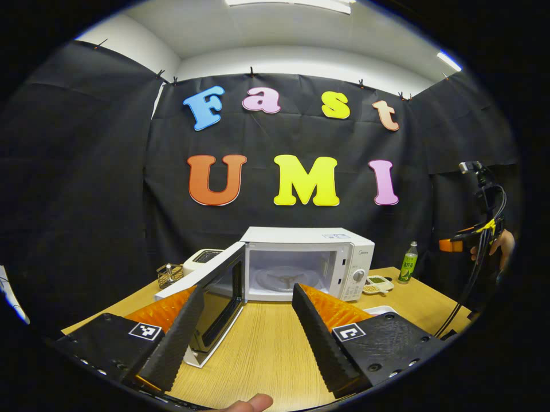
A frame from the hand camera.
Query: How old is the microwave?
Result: The photo doesn't show how old the microwave is, so I can't tell.
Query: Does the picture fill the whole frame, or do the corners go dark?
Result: The corners go dark, because the wide fisheye view leaves a black border around the scene.
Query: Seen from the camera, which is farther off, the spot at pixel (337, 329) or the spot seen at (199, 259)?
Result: spot seen at (199, 259)
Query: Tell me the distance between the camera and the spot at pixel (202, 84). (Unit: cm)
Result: 82.5
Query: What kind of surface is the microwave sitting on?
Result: A light wood-look tabletop
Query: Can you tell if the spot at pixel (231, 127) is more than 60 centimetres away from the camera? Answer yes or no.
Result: Yes
